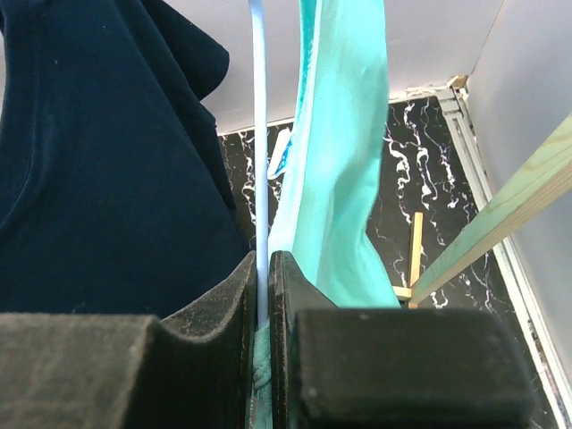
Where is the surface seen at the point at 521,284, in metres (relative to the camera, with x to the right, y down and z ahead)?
(0.358, 0.102, 0.530)

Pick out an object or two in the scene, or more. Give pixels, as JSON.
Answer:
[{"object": "hanger", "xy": [260, 134]}]

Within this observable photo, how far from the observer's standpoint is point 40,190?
0.245m

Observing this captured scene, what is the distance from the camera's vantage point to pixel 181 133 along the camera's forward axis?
390mm

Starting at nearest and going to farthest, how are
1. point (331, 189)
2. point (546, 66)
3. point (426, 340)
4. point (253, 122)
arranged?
point (426, 340) → point (331, 189) → point (546, 66) → point (253, 122)

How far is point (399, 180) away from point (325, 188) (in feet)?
1.552

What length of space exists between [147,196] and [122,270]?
78 mm

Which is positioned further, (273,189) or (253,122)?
(253,122)

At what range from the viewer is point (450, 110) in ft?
2.181

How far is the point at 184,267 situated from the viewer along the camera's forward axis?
1.443ft

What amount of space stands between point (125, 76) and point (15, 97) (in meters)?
0.093

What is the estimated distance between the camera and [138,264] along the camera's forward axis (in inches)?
14.49

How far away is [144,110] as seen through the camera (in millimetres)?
330

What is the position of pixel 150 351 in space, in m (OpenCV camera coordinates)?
(-0.014, 0.013, 0.035)

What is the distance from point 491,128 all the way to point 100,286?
64.2 cm

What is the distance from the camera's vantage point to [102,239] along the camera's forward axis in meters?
0.310

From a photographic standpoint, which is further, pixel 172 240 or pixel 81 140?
pixel 172 240

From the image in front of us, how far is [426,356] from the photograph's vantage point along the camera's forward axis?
1.23 inches
